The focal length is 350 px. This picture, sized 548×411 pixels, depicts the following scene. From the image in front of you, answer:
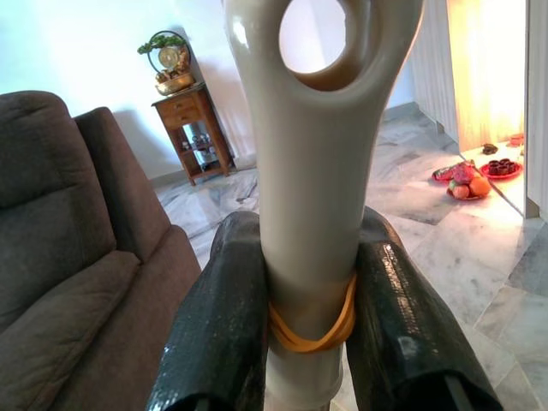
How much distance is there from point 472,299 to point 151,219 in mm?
969

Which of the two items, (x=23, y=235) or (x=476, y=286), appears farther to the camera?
(x=476, y=286)

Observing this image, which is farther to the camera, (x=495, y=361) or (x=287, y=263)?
(x=495, y=361)

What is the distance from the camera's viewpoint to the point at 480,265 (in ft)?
3.77

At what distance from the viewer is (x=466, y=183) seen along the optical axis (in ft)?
4.79

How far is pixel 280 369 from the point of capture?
8.3 cm

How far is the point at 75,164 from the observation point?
2.655 feet

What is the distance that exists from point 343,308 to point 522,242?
1376 millimetres

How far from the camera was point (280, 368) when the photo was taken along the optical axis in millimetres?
83

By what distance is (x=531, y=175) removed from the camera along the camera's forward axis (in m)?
1.19

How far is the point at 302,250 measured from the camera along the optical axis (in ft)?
0.21

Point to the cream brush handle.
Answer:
(312, 170)

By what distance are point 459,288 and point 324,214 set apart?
3.973ft

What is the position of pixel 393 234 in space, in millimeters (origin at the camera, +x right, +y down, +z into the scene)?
(33, 9, 100)

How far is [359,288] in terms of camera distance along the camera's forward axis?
0.07 m

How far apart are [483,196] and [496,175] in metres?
0.14

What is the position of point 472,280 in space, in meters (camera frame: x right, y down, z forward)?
(0.618, 0.244, 1.110)

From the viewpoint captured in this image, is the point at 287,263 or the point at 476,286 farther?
the point at 476,286
